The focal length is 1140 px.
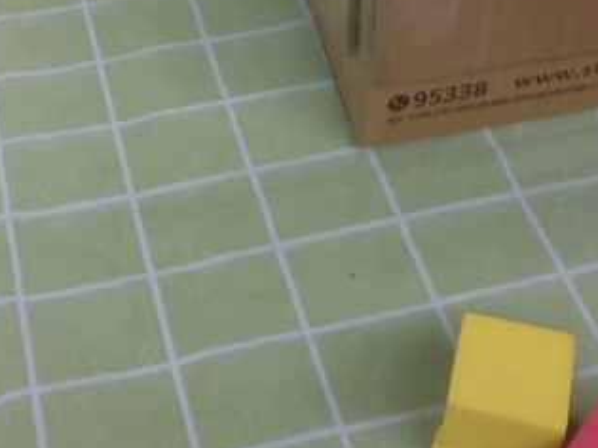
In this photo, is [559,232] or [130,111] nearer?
[559,232]

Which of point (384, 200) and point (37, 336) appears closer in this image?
point (37, 336)

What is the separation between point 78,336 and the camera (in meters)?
0.425

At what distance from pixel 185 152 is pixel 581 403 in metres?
0.191

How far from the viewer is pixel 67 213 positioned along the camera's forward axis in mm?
464

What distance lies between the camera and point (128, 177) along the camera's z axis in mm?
478

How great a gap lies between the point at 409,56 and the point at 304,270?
9.2 cm

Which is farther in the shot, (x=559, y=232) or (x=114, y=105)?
(x=114, y=105)

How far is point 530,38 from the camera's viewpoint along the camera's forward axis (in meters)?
0.451

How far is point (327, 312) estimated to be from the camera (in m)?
0.434

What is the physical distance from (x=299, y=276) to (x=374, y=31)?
9.8cm

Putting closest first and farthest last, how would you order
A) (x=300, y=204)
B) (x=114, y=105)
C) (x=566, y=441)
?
(x=566, y=441), (x=300, y=204), (x=114, y=105)

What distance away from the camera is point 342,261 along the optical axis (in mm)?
450

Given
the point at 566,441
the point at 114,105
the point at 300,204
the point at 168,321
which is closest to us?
the point at 566,441

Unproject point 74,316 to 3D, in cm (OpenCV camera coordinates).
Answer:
(-8.5, 3.5, 43.1)

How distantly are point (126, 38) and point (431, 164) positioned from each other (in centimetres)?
15.9

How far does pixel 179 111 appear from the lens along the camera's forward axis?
0.505 meters

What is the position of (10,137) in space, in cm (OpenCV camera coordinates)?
(-12.5, -3.8, 49.2)

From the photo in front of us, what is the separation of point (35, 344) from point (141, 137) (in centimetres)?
11.2

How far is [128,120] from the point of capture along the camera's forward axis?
500 millimetres

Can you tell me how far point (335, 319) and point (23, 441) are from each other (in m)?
0.121

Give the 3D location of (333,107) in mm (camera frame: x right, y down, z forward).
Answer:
(15, -52, 507)

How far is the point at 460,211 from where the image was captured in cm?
46.7
